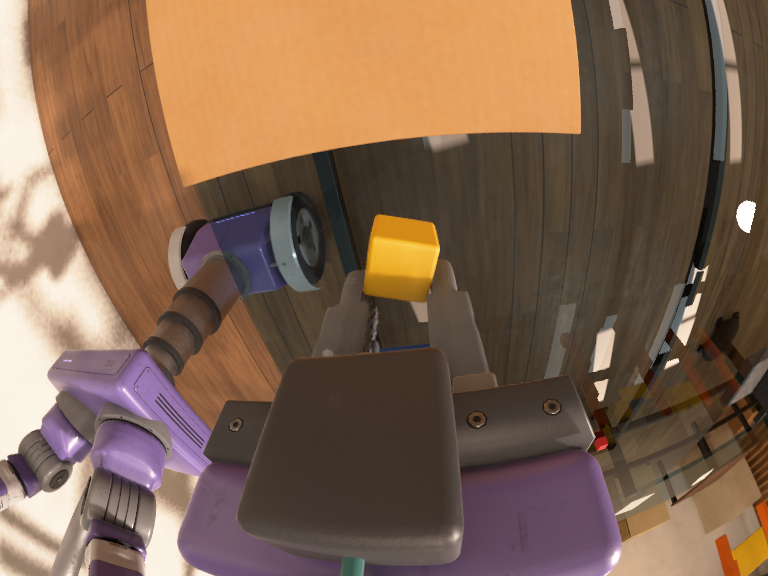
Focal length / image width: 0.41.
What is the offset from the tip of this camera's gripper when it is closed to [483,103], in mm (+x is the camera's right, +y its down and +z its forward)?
(66, -140, 43)

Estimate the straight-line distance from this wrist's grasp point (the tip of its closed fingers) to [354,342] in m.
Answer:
0.056

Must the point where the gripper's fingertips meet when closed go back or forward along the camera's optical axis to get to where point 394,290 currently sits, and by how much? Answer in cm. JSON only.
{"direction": "back", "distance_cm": 2.6}

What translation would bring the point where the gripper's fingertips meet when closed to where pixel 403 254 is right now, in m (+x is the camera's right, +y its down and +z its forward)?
(-0.001, -0.013, -0.036)

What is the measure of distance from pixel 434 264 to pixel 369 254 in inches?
1.03

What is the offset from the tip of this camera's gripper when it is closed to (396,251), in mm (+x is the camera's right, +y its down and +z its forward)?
(-4, -15, -36)

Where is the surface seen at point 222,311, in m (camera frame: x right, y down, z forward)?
(-0.456, 0.066, 0.806)

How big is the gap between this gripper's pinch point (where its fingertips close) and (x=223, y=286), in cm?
81.9

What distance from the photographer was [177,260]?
0.965 meters

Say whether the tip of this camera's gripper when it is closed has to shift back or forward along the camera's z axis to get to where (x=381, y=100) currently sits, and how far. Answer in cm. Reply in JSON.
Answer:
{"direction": "forward", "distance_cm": 4.8}

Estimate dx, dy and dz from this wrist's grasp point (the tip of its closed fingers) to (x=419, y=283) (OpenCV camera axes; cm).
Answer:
(0.6, -0.2, -2.9)

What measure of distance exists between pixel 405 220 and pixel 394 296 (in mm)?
35

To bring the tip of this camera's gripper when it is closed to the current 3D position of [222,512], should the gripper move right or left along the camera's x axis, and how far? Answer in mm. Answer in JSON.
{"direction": "left", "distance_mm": 44}

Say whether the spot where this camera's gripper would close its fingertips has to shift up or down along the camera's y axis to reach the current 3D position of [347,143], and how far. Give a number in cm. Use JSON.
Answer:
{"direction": "up", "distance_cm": 11.3}

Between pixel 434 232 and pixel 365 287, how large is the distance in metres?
0.038

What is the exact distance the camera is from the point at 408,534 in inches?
1.13

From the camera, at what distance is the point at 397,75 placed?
0.194 metres

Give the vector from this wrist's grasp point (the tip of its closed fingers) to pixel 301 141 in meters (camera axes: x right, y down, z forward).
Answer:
(-0.074, -0.117, 0.067)

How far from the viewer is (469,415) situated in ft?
0.211

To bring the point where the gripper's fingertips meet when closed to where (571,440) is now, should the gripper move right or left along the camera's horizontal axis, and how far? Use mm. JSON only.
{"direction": "right", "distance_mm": 30}
